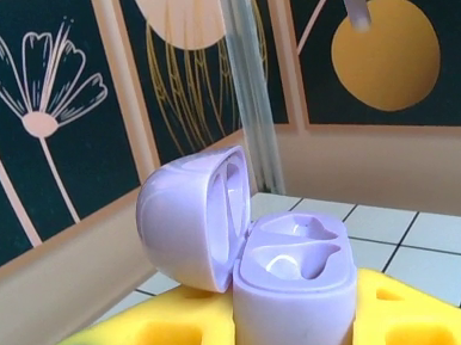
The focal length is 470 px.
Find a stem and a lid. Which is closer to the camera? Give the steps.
Stem: at (23, 217), depth ≈ 53.7 cm
Lid: at (192, 204), depth ≈ 7.1 cm
Comparison: 7.1 < 53.7
Closer: lid
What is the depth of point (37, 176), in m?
0.552
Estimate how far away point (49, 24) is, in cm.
56.0
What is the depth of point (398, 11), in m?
0.705
